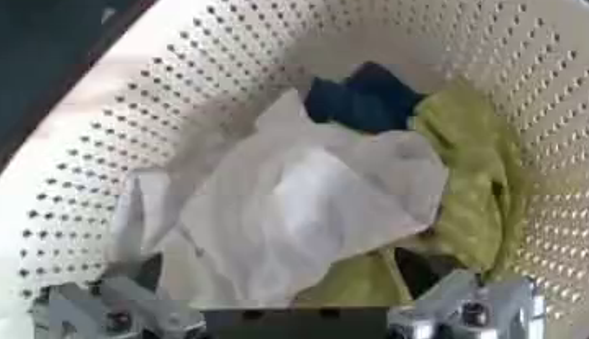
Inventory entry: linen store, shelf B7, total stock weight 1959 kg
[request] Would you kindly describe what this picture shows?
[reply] A gripper is positioned over a pale perforated basket holding white, dark blue and yellow-green fabric items.
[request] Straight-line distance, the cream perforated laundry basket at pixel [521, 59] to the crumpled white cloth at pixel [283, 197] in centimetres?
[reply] About 18.2 cm
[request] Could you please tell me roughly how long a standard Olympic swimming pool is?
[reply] 50 metres
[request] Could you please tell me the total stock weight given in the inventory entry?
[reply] The total stock weight is 1959 kg.
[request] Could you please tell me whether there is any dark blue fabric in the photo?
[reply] Yes, there is a piece of dark blue fabric.
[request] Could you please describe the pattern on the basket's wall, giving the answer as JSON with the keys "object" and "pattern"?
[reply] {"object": "basket wall", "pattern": "rows of small holes"}
